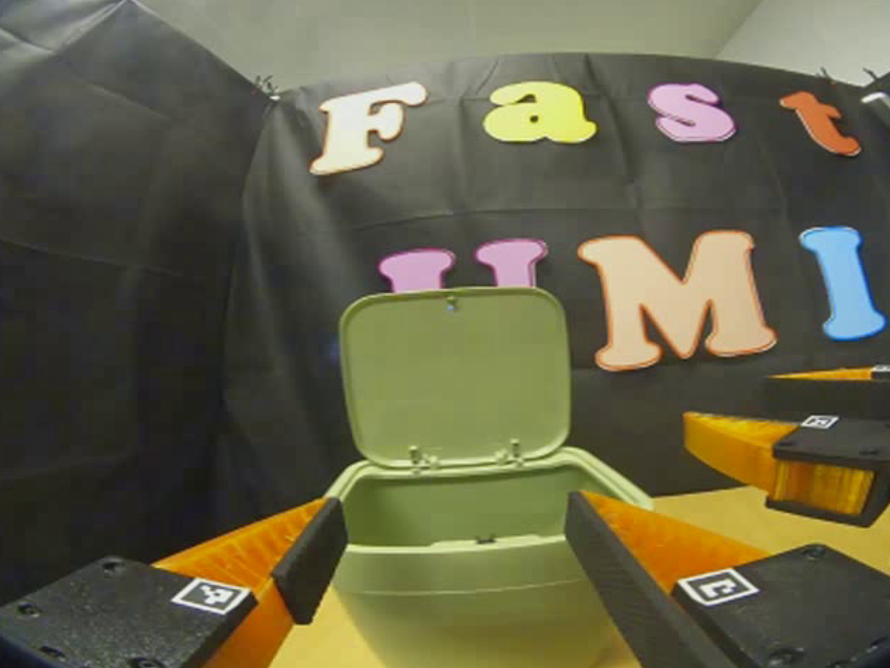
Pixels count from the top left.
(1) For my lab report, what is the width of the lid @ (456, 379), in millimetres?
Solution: Around 201 millimetres
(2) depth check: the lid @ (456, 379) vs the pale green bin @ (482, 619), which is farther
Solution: The lid
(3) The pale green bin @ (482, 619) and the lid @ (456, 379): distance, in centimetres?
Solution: Around 23.0 centimetres
